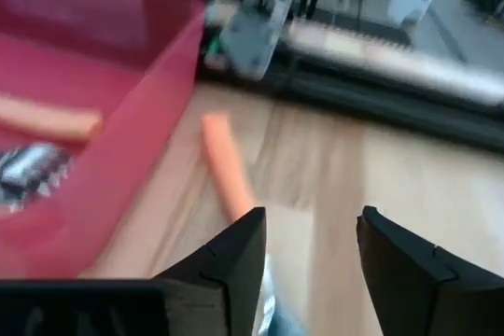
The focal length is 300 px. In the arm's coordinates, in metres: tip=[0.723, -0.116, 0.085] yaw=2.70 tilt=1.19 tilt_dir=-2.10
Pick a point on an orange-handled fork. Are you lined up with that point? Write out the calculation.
Orange-handled fork: pixel (225, 175)
Going straight down, the gripper lands at: (274, 299)
Error right in the picture ≈ -0.036 m
Error up in the picture ≈ 0.071 m
Picture right, in the arm's axes = (cos(yaw), sin(yaw)) = (cos(2.70), sin(2.70)) = (-0.904, 0.427)
Picture up, in the arm's axes = (-sin(yaw), cos(yaw)) = (-0.427, -0.904)
Move = error right * picture right + error up * picture up = -0.036 * (-0.904, 0.427) + 0.071 * (-0.427, -0.904) = (0.002, -0.080) m
New position = tip + move = (0.723, -0.116) + (0.002, -0.080) = (0.725, -0.196) m
Length of the move = sqrt(0.002^2 + (-0.080)^2) = 0.080 m
Lined up (within 0.02 m)? 0.080 >= 0.02, so no
